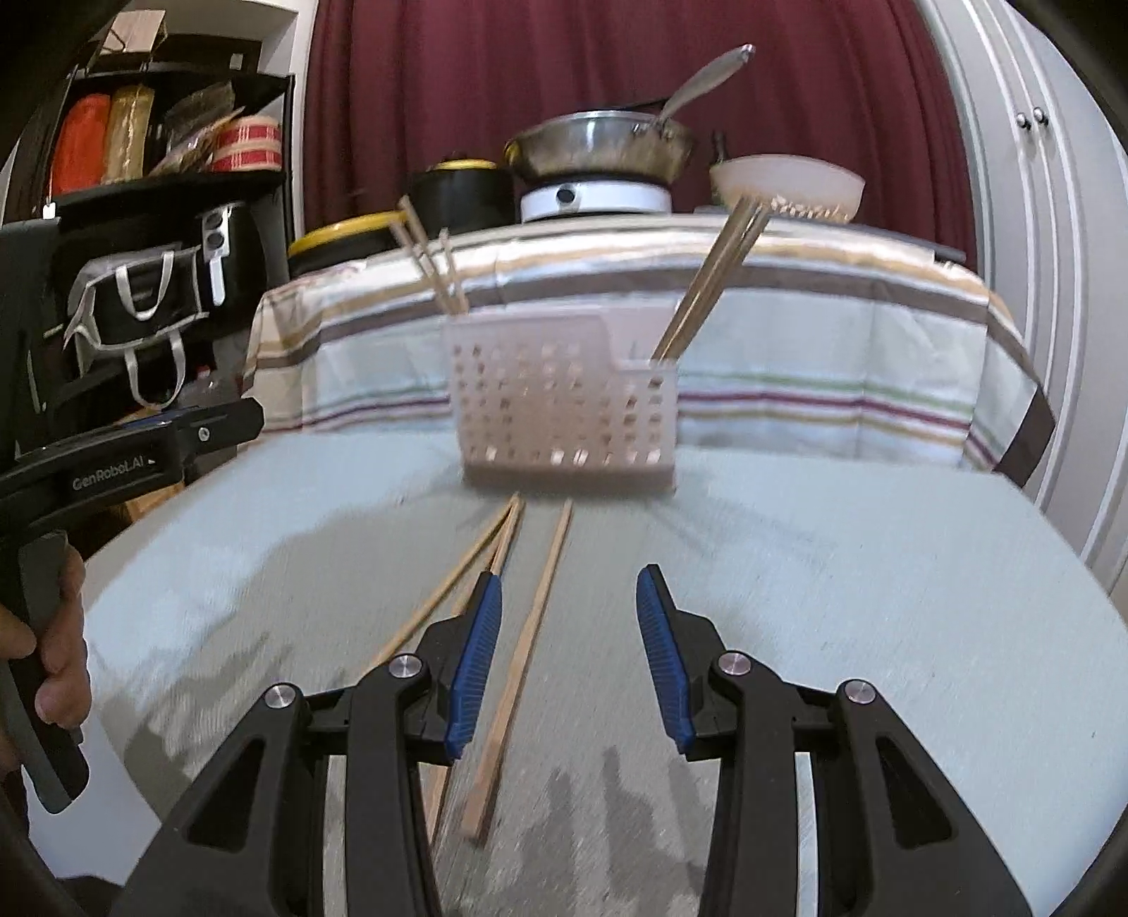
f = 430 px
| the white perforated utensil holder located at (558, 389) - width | 18.0 cm |
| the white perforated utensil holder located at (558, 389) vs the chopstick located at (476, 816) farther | The white perforated utensil holder |
